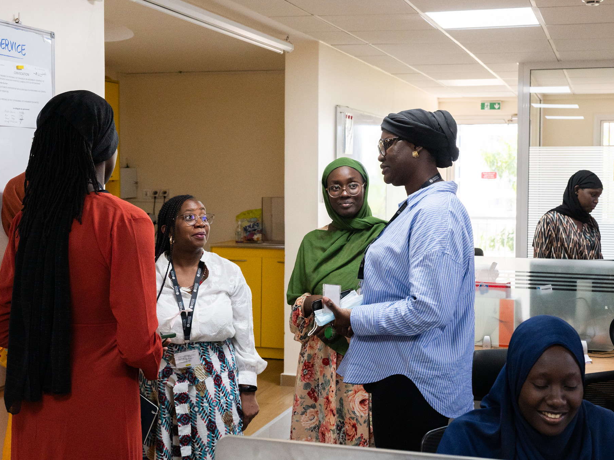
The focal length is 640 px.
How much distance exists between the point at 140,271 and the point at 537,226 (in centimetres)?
363

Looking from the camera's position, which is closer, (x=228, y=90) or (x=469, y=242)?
(x=469, y=242)

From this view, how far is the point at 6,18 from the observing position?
229 cm

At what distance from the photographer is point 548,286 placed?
339 cm

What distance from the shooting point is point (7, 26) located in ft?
7.48

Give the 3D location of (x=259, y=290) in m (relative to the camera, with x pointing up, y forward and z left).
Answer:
(-0.55, 5.85, 0.44)

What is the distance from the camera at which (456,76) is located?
7.02 metres

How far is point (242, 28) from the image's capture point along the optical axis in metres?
3.97

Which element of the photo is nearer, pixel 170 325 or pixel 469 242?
pixel 469 242

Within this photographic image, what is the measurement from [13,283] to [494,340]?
2527mm

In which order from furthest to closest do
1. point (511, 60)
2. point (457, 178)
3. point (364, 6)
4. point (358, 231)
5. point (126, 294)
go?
point (457, 178) → point (511, 60) → point (364, 6) → point (358, 231) → point (126, 294)

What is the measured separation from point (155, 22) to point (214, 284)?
281 centimetres

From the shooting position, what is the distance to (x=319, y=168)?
16.6ft

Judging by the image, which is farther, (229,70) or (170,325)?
(229,70)

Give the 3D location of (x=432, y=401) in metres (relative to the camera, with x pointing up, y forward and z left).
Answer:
(-0.45, 1.69, -0.33)

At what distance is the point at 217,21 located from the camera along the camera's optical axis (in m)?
3.66

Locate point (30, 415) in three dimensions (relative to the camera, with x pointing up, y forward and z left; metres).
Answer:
(-0.46, 1.56, 0.68)

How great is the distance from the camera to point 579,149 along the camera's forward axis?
5.71 m

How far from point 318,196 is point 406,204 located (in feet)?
10.6

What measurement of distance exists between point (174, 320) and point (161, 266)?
0.25 metres

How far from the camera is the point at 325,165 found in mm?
5186

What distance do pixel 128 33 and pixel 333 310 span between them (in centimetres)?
361

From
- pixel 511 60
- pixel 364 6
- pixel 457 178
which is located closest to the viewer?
pixel 364 6
